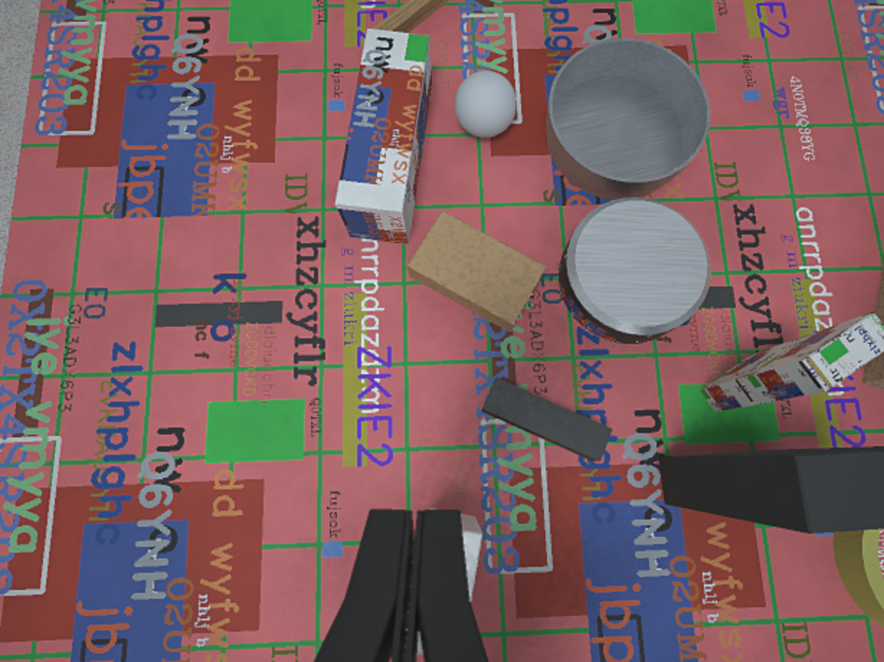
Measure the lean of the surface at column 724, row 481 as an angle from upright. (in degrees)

about 0 deg

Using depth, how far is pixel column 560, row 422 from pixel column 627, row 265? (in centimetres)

about 9.8 centimeters

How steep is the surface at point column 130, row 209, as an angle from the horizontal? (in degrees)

about 0 deg

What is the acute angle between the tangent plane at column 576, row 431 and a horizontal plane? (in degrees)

about 0 deg

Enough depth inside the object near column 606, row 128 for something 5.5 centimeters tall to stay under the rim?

no

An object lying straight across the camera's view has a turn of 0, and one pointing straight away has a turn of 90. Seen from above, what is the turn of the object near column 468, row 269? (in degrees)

about 30 deg

